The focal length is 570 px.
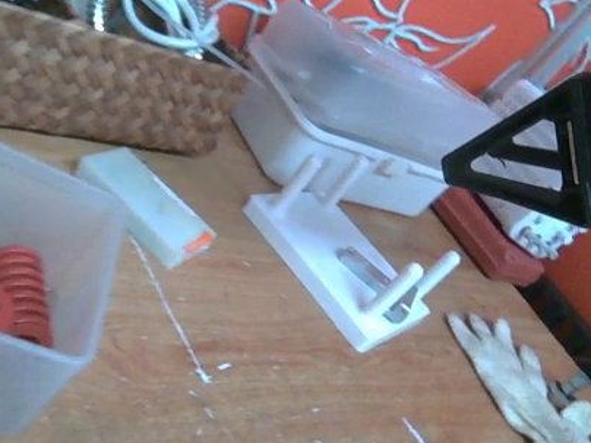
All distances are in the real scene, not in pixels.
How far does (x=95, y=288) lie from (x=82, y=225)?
5.7 cm

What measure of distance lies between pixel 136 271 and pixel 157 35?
0.614 ft

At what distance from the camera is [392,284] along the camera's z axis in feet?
1.44

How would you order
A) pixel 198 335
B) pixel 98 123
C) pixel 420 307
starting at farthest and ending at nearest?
pixel 420 307 → pixel 98 123 → pixel 198 335

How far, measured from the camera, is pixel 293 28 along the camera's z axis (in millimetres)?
566

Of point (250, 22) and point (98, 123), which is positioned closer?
point (98, 123)

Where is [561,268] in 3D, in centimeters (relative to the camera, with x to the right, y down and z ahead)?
(37.1, 6.7, 82.3)

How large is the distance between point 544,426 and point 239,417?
316 millimetres

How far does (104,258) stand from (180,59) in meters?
0.21

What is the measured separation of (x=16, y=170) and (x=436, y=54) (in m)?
0.66

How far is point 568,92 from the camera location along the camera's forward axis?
25.5cm

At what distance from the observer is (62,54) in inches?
14.22

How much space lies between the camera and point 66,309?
0.871ft

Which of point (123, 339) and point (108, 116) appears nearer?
point (123, 339)

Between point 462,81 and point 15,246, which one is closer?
point 15,246

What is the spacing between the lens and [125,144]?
1.491 feet

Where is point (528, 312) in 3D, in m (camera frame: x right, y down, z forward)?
(0.293, 0.115, 0.733)

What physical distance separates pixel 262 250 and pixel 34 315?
0.769 ft

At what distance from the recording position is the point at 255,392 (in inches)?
13.40

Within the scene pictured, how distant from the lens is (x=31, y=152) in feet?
1.25

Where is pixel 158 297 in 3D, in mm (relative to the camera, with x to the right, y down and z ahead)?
(-86, 48, 352)

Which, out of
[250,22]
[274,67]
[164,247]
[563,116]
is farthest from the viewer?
[250,22]

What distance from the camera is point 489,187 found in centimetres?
29.5
